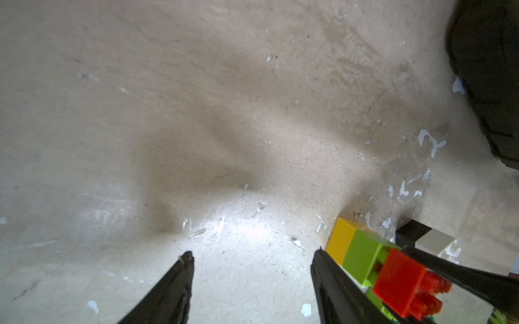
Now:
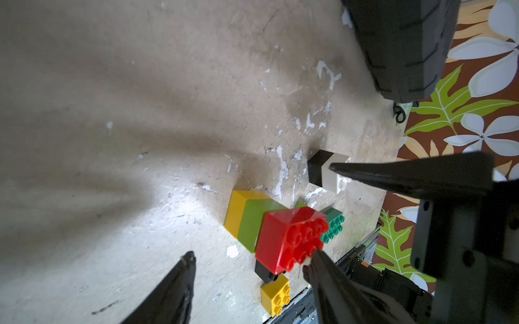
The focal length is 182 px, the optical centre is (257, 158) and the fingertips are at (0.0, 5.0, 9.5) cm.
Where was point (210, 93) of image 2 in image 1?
[316, 162]
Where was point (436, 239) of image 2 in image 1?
out of view
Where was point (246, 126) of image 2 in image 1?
[340, 191]
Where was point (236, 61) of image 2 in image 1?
[341, 136]
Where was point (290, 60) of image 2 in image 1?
[391, 131]
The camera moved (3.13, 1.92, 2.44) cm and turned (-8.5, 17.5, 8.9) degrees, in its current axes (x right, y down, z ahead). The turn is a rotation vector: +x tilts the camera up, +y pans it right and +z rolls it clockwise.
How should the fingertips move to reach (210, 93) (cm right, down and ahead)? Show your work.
Match in image 1: (316, 162)
Lens distortion: small
With the camera's turn undone = (316, 162) rotated by (8.5, -17.5, -8.9) degrees = (257, 131)
Disparity in x = 257 - 210 = 47 px
Pixels from centre = 257 - 257 = 0 px
Depth = (focal length × move right - pixels from centre × move ahead) / disparity = (182 × 3.13 - 0 × 2.44) / 47 = (569.66 - 0) / 47 = 569.66 / 47 = 12.1 cm
Right of the camera ≈ -3.1 cm
Down from the camera ≈ -4.1 cm
Offset = (right, down, depth) - fingertips = (-3.1, -4.1, 12.1) - (0.0, 5.0, 9.5) = (-3.1, -9.1, 2.6) cm
Is that point where the fingertips would close? no
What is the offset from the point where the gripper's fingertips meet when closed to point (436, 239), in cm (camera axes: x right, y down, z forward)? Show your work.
Match in image 1: out of view, so can't triangulate
Depth by eye ≈ 12.5 cm
Right of the camera ≈ 12.4 cm
Down from the camera ≈ 5.2 cm
Offset = (right, down, depth) - fingertips = (12.4, 5.2, 12.5) - (0.0, 5.0, 9.5) = (12.4, 0.2, 3.0) cm
Is that point where the fingertips would close? no
